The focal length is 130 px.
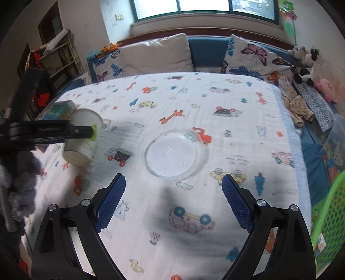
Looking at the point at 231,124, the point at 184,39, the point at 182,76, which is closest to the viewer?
the point at 231,124

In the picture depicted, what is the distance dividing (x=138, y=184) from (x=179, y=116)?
14.4 cm

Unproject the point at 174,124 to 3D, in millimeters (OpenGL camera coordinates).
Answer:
(2, 27, -240)

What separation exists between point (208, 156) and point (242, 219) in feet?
0.396

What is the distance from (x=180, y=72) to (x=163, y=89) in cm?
12.1

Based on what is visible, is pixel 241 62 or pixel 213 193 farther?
pixel 241 62

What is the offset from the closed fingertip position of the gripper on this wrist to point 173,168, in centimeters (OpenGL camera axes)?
(-0.1, -0.4, -5.4)

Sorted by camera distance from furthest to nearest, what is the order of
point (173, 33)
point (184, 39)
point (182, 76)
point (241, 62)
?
point (173, 33) > point (184, 39) > point (241, 62) > point (182, 76)

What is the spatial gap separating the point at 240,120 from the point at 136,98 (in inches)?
9.95

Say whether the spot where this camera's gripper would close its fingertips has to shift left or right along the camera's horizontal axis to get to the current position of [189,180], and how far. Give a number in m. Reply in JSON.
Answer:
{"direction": "right", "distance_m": 0.019}

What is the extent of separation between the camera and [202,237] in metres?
0.117

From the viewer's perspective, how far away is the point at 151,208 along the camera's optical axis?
14.8 centimetres

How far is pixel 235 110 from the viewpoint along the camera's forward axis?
244mm

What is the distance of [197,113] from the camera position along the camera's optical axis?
250mm

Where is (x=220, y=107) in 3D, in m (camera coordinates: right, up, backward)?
(0.097, 0.063, -0.253)

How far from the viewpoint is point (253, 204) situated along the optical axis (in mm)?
67

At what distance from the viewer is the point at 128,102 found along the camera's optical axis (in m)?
0.320

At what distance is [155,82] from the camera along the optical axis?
1.218 ft

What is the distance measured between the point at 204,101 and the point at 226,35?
1.211 meters

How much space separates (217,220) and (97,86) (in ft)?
2.001

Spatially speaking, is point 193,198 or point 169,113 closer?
point 193,198

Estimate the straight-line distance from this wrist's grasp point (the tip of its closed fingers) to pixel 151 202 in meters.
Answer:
0.058

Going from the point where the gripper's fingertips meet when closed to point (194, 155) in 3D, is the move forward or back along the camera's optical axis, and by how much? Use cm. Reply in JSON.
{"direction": "forward", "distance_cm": 6.1}

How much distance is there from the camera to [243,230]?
111 millimetres

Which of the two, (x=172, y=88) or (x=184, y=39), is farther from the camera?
(x=184, y=39)

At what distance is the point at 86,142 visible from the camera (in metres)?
0.173

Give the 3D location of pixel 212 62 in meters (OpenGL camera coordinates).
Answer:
(0.313, 0.609, -0.905)
